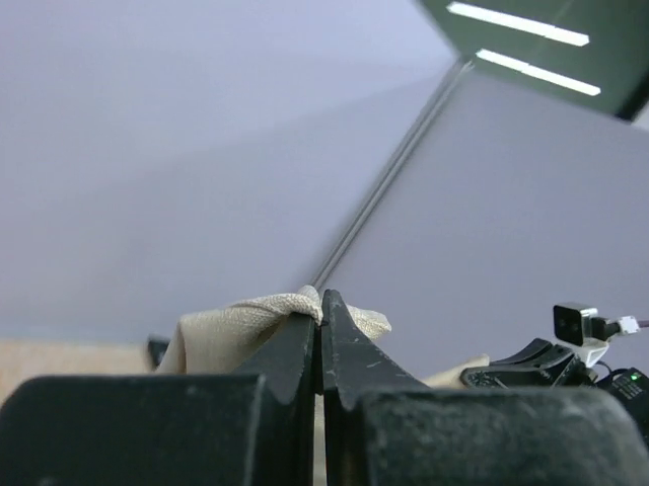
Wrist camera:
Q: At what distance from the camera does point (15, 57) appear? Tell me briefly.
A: Seen from the camera, point (15, 57) lies at a depth of 0.583 metres.
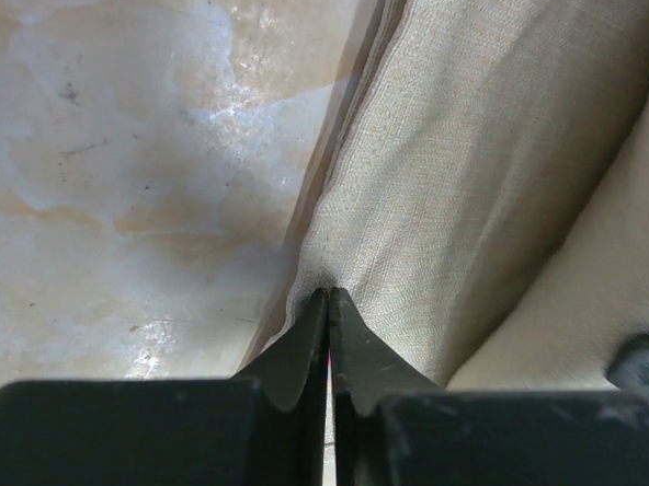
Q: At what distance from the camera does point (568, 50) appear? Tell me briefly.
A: Seen from the camera, point (568, 50) lies at a depth of 0.136 metres.
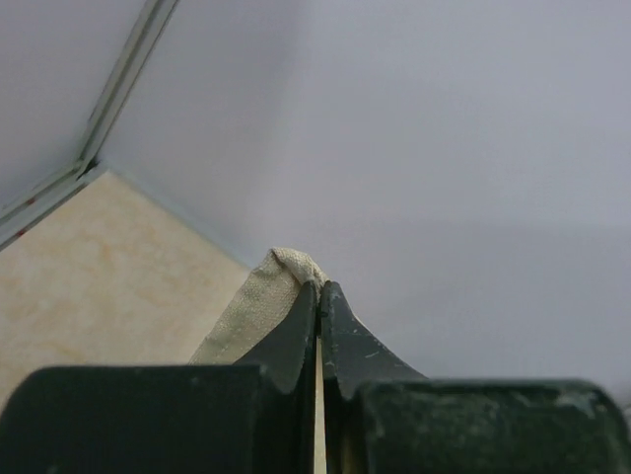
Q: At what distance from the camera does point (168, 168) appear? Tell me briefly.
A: Seen from the camera, point (168, 168) lies at a depth of 0.793 metres.
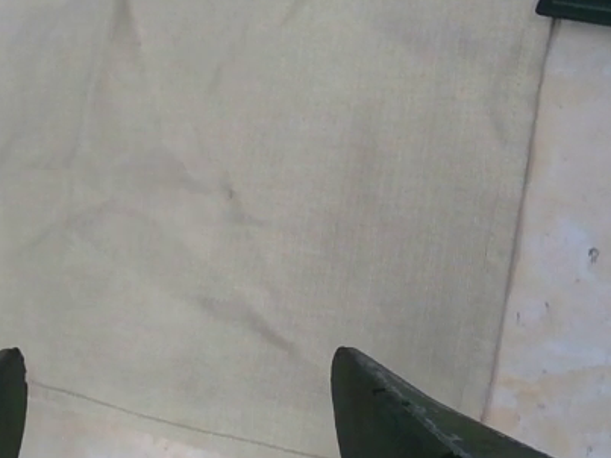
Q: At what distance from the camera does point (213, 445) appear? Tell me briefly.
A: Seen from the camera, point (213, 445) lies at a depth of 0.319 metres.
